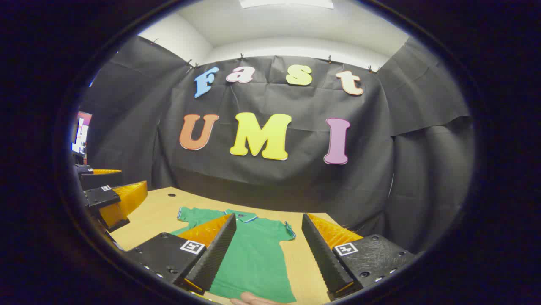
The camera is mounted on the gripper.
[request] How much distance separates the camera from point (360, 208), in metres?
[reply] Roughly 0.645 m.
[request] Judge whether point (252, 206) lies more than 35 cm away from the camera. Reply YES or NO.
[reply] YES.
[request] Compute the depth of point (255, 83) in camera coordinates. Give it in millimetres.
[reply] I'd say 886 mm.
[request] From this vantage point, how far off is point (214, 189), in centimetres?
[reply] Its depth is about 78.2 cm.
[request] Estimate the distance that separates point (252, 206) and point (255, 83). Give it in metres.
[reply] I get 0.986 m.
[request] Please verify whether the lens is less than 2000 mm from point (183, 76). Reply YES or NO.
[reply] YES.
